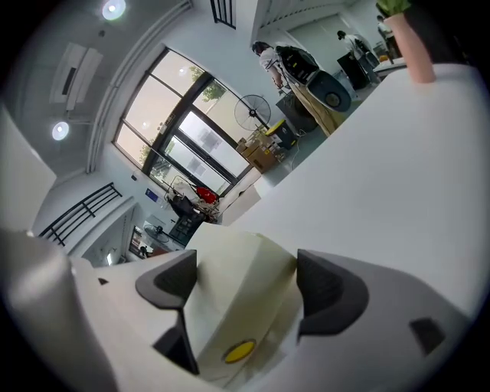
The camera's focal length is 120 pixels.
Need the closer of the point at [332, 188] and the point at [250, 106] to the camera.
The point at [332, 188].
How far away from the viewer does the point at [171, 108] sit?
2.33 m.
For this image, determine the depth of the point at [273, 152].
2.25 m.
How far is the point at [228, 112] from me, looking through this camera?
2.54 m.
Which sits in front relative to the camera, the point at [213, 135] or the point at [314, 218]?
The point at [314, 218].
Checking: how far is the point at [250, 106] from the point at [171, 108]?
2.05 m.
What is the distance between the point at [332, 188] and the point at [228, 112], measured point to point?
3.17 m.
